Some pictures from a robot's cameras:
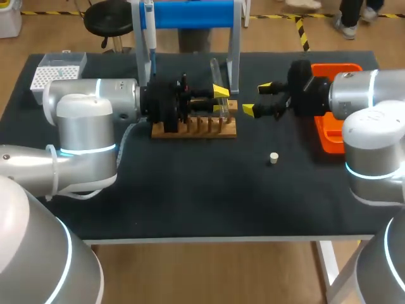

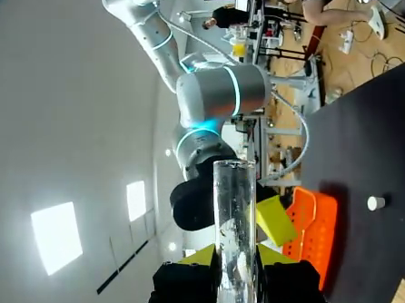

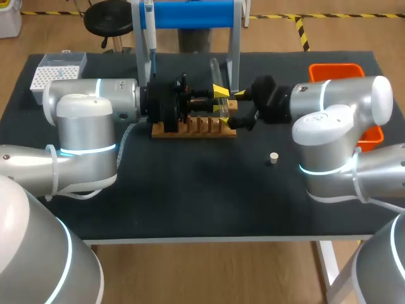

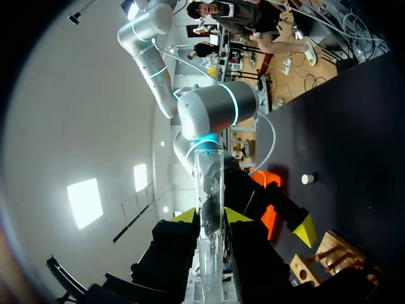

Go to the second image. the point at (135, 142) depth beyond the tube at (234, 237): 3.16 m.
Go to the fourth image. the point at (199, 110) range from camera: 0.23 m.
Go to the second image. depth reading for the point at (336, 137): 0.37 m.
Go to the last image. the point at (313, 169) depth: 0.24 m.
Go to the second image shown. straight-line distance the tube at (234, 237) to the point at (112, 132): 2.82 m.
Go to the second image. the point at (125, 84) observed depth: 2.84 m.
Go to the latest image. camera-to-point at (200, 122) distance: 0.23 m.
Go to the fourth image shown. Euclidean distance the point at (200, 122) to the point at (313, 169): 0.27 m.
